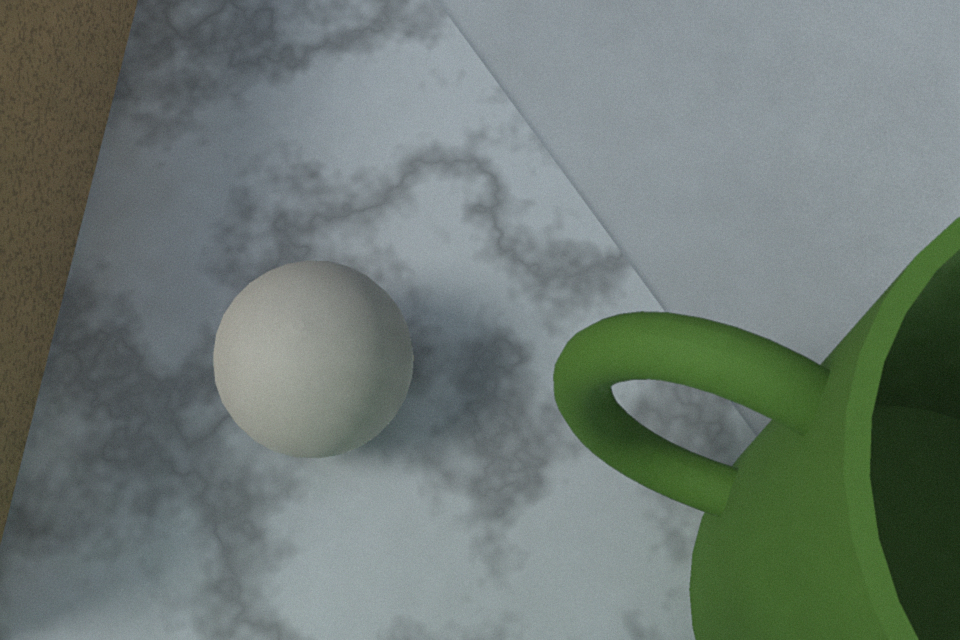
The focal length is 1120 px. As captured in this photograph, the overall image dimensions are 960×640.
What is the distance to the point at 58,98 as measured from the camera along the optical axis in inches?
9.56

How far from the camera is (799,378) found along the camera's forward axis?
14.9 cm

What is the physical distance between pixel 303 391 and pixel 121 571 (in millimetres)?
63

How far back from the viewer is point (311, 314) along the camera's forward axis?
0.211 m

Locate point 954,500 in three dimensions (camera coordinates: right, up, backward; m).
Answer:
(0.099, -0.038, -0.233)

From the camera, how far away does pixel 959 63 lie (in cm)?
27.6

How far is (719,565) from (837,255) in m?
0.091

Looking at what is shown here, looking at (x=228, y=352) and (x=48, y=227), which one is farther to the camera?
(x=48, y=227)

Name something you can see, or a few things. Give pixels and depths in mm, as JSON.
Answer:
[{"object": "mug", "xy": [812, 480], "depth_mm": 143}]

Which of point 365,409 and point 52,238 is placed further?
point 52,238

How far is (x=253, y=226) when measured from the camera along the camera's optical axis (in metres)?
0.262

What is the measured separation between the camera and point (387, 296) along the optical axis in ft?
0.740

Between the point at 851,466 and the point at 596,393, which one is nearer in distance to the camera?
the point at 851,466

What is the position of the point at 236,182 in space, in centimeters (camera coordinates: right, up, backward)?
(-5.8, 3.3, -26.6)

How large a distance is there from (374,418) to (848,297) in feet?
0.371

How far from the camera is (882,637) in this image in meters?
0.125

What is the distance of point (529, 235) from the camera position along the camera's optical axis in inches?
10.23
